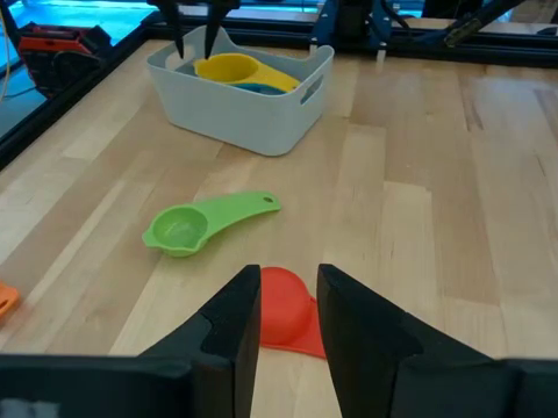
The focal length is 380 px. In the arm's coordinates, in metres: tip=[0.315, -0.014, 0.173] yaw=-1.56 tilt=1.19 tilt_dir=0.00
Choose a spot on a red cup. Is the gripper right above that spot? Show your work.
Red cup: at (286, 319)
Where the gripper would land: below the picture
Offset right in the picture ≈ 0.014 m
Offset up in the picture ≈ 0.080 m
Picture right, in the arm's axes = (cos(yaw), sin(yaw)) = (cos(-1.56), sin(-1.56)) = (0.011, -1.000)
Picture up, in the arm's axes = (-sin(yaw), cos(yaw)) = (1.000, 0.011)
Move = offset right × picture right + offset up × picture up = 0.014 × (0.011, -1.000) + 0.080 × (1.000, 0.011) = (0.080, -0.013) m
Target = tip + move = (0.315, -0.014) + (0.080, -0.013) = (0.395, -0.027) m
Distance to move = √(0.080² + (-0.013)²) = 0.081 m
Lined up (within 0.02 m)? 0.081 ≥ 0.02, so no
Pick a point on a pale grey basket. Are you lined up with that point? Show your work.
Pale grey basket: at (249, 110)
Where the gripper would land: below the picture
Offset right in the picture ≈ -0.013 m
Offset up in the picture ≈ 0.296 m
Picture right, in the arm's axes = (cos(yaw), sin(yaw)) = (cos(-1.56), sin(-1.56)) = (0.011, -1.000)
Picture up, in the arm's axes = (-sin(yaw), cos(yaw)) = (1.000, 0.011)
Move = offset right × picture right + offset up × picture up = -0.013 × (0.011, -1.000) + 0.296 × (1.000, 0.011) = (0.296, 0.016) m
Target = tip + move = (0.315, -0.014) + (0.296, 0.016) = (0.611, 0.002) m
Distance to move = √(0.296² + 0.016²) = 0.296 m
Lined up (within 0.02 m)? 0.296 ≥ 0.02, so no
